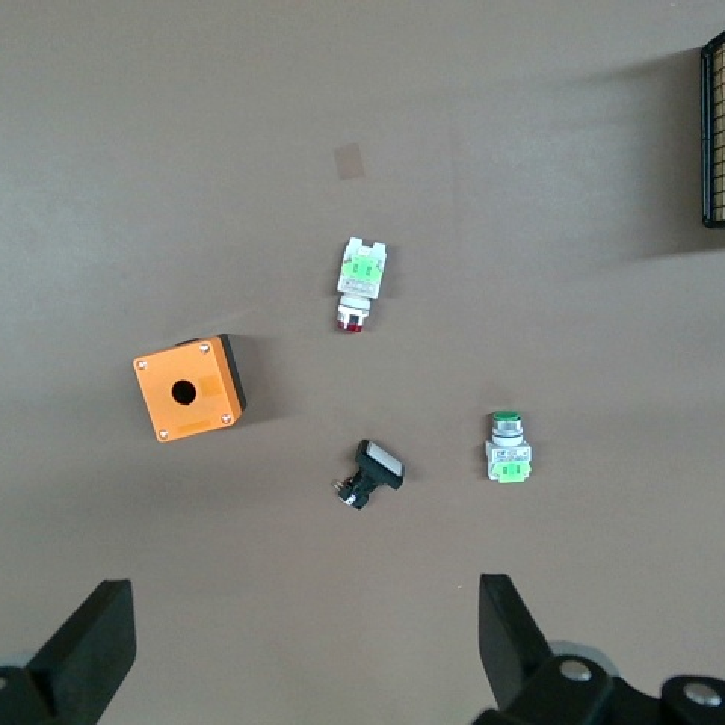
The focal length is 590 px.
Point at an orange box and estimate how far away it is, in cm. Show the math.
Pixel: (189, 384)
Edge pixels: (178, 344), (203, 431)
Size in the image = √((203 − 178)² + (431 − 344)²) = 91 px
True size ≈ 7.9 cm
Depth = focal length × true size / size in the image = 590 × 7.9 / 91 = 51.2 cm
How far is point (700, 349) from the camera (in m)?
0.555
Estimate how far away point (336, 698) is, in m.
0.628
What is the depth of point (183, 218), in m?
0.542
